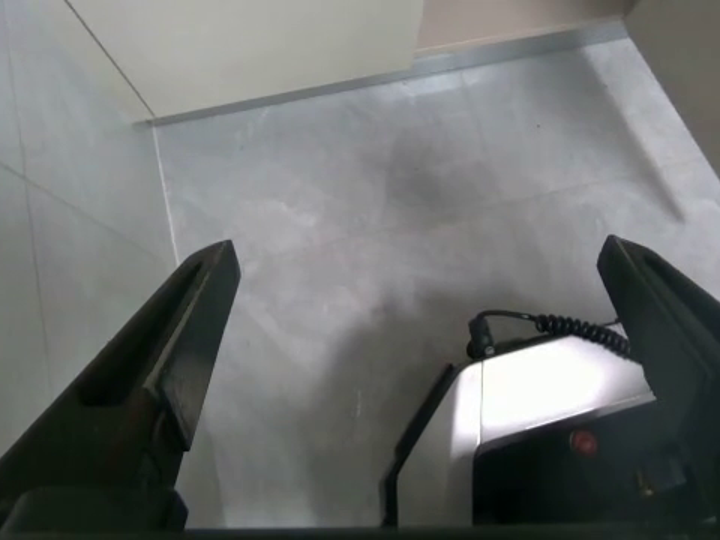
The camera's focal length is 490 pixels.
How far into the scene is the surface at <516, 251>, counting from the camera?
862 mm

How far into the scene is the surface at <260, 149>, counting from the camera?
867 mm

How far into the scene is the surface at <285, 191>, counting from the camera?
860 mm

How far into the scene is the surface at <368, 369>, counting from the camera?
816 mm

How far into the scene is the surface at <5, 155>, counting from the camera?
411 mm

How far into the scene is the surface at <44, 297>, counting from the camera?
426 mm

